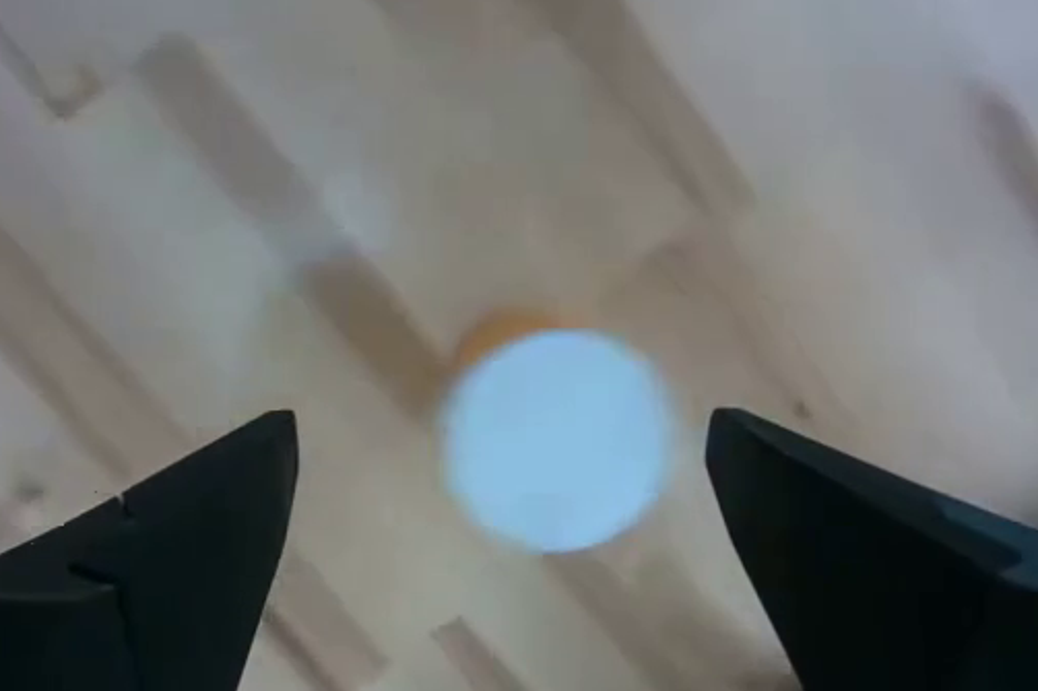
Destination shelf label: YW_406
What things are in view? A round pale top with a bit of orange behind it, a wooden surface, and two dark gripper fingers.
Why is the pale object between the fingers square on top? It isn't square; its top is round.
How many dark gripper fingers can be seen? Two dark fingers
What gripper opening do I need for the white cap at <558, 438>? about 49 mm
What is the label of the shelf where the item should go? YW_406
